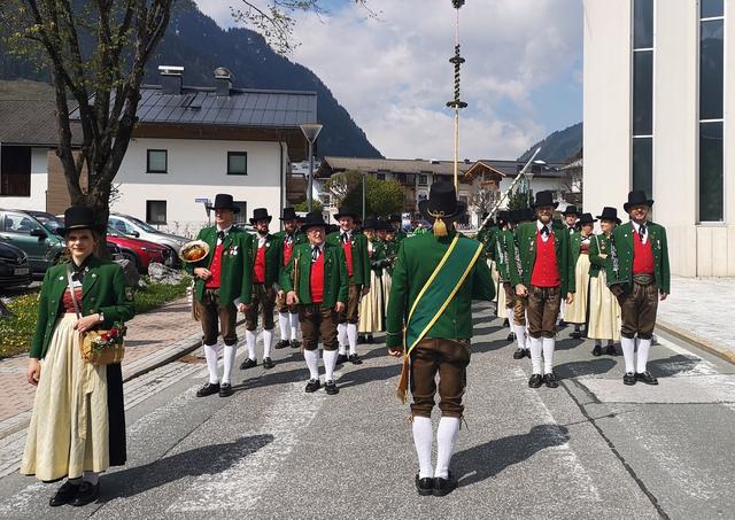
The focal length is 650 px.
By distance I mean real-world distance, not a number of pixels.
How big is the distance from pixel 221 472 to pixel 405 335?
166cm

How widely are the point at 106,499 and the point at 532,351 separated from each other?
188 inches

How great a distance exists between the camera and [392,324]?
4500 millimetres

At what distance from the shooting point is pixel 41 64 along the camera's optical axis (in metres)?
11.7

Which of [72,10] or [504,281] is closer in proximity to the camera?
[504,281]

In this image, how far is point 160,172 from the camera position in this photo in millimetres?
37312

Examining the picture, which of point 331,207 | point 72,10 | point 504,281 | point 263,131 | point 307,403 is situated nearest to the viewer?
point 307,403

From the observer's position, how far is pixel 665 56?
21.8m

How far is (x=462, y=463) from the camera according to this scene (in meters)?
4.80

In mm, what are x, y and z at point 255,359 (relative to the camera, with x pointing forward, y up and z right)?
(8773, -1344, -1506)

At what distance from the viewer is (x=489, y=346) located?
33.1ft

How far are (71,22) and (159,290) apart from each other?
23.0ft

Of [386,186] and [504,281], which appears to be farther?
[386,186]

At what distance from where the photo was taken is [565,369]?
27.0 feet

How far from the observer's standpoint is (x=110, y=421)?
13.9ft

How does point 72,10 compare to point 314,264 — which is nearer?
point 314,264

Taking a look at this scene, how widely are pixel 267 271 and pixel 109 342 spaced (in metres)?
5.30

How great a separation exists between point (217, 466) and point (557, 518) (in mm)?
2422

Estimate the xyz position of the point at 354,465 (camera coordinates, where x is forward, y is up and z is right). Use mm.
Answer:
(4730, -1491, -96)

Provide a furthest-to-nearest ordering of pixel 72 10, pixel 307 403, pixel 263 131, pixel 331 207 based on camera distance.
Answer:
pixel 331 207
pixel 263 131
pixel 72 10
pixel 307 403

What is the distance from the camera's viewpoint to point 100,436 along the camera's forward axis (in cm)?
411

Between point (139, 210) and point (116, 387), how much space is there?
35199 millimetres

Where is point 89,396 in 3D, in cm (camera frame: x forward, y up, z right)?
(414, -87, -177)
